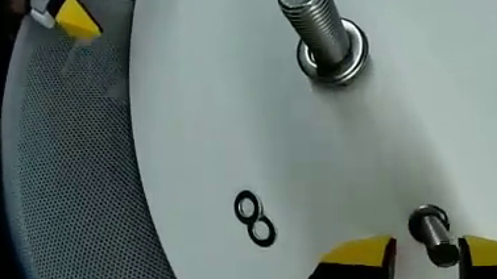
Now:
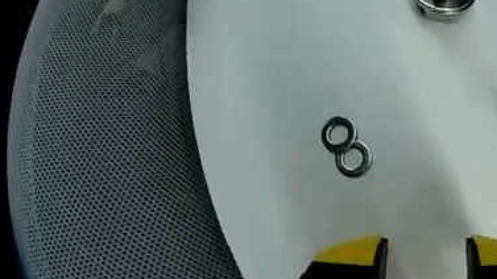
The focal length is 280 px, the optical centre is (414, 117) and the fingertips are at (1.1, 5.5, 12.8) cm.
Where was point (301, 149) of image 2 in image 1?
[221, 217]
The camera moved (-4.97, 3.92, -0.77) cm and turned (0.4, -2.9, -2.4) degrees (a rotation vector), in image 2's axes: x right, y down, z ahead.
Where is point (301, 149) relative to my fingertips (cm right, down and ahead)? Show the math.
Match in image 1: (221, 217)
Lens distortion: too large to triangulate
Depth by eye ≈ 14.3 cm
Right of the camera ≈ -6.2 cm
Down from the camera ≈ 1.7 cm
Offset = (right, down, depth) − fingertips = (-6.2, 1.7, 14.3) − (1.1, 5.5, 12.8) = (-7.3, -3.8, 1.5) cm
Would closing now pinch that exact spot? no
